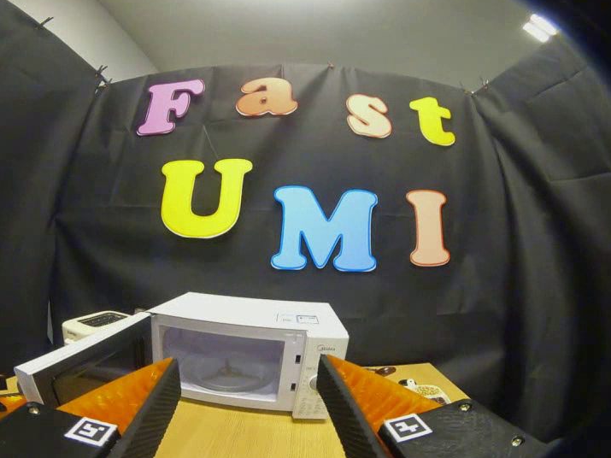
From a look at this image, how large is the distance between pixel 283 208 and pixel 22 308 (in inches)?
48.31

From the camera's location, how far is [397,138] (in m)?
0.983

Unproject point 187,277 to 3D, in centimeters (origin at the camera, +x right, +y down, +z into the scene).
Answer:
(-38.9, 18.2, 83.5)

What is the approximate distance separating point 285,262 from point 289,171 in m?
0.351

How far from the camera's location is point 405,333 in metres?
0.848

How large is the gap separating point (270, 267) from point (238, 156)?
0.451m

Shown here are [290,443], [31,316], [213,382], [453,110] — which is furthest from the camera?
[453,110]

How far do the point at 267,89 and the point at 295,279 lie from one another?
844 mm

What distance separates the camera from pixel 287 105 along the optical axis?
0.968m

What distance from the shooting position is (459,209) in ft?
3.080

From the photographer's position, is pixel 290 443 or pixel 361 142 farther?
pixel 361 142

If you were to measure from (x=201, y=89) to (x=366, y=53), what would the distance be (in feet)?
5.313

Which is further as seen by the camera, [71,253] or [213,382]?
[71,253]

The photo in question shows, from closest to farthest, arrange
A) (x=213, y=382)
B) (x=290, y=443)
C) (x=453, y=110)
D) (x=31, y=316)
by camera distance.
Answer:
(x=290, y=443)
(x=213, y=382)
(x=31, y=316)
(x=453, y=110)

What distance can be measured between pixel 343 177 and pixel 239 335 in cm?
68.2

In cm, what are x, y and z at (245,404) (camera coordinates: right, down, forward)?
(-10.7, 42.3, 46.2)

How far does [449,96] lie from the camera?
103.8 cm

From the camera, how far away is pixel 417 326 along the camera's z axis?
0.853 m

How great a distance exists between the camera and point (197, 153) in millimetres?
900

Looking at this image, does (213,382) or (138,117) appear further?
(138,117)

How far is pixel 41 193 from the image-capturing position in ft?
2.490

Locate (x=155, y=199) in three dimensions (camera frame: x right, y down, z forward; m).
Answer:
(-0.523, -0.128, 0.861)

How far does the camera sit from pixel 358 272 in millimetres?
885
